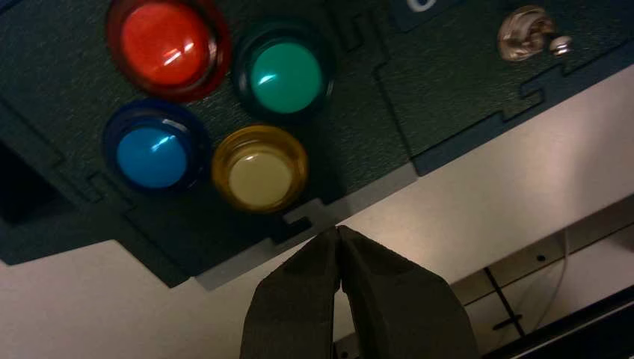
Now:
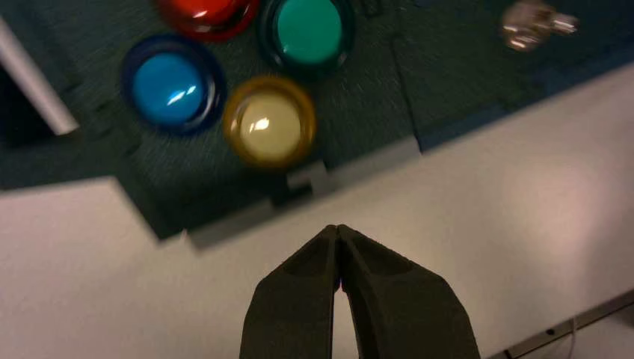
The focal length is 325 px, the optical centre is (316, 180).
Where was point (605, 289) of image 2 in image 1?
[597, 195]
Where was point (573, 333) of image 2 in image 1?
[565, 258]
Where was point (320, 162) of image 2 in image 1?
moved
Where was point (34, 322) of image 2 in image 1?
out of view
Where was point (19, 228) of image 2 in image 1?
out of view
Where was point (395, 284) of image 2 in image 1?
on the gripper
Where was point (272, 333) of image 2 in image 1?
on the gripper
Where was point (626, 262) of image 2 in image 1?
[624, 162]
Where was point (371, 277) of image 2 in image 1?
on the gripper
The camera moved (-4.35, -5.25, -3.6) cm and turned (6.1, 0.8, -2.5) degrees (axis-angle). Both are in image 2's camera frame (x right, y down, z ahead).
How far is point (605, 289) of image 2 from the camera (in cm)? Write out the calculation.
Match in image 1: (597, 195)
Lens distortion: small
With the camera's turn undone = (597, 195) rotated by (-6.1, -0.8, 2.5) degrees = (591, 242)
Parallax in y = 242 - 289 = -47 px
Pixels from centre = 242 - 180 = 62 px
Depth = (focal length · move down - pixels from centre · move ahead) / parallax = (325 · (-5.25) - 62 · (-3.6)) / (-47) = (-1706.25 - (-223.2)) / (-47) = -1483.05 / (-47) = 31.6 cm
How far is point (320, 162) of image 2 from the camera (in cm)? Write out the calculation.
Match in image 1: it moved, so can't triangulate
Depth by eye ≈ 22.6 cm
